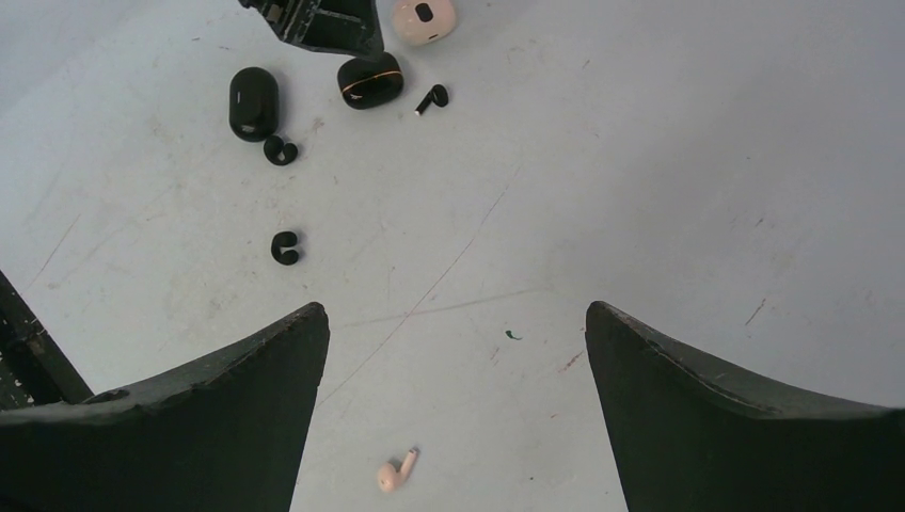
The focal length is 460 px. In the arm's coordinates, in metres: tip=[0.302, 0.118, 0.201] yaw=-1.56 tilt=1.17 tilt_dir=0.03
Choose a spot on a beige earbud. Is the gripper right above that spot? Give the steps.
Beige earbud: pixel (391, 479)
Where the gripper would land: (467, 356)
Offset right in the image ~ -0.053 m
Offset up in the image ~ -0.082 m
Image right, in the arm's axes = (cos(yaw), sin(yaw)) = (cos(-1.56), sin(-1.56)) = (0.011, -1.000)
Image up, in the arm's axes = (-sin(yaw), cos(yaw)) = (1.000, 0.011)
Move = offset right * image right + offset up * image up = -0.053 * (0.011, -1.000) + (-0.082) * (1.000, 0.011) = (-0.083, 0.052) m
Goal = tip + move = (0.302, 0.118) + (-0.083, 0.052) = (0.219, 0.170) m
Distance to move = sqrt((-0.083)**2 + 0.052**2) = 0.098 m
Lined up (within 0.02 m)? 0.098 >= 0.02, so no
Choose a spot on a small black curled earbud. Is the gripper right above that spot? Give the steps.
Small black curled earbud: pixel (281, 154)
Where the gripper would land: (467, 356)
Offset right in the image ~ -0.153 m
Offset up in the image ~ 0.165 m
Image right, in the arm's axes = (cos(yaw), sin(yaw)) = (cos(-1.56), sin(-1.56)) = (0.011, -1.000)
Image up, in the arm's axes = (-sin(yaw), cos(yaw)) = (1.000, 0.011)
Move = offset right * image right + offset up * image up = -0.153 * (0.011, -1.000) + 0.165 * (1.000, 0.011) = (0.163, 0.155) m
Goal = tip + move = (0.302, 0.118) + (0.163, 0.155) = (0.465, 0.273) m
Distance to move = sqrt(0.163**2 + 0.155**2) = 0.225 m
Lined up (within 0.02 m)? 0.225 >= 0.02, so no
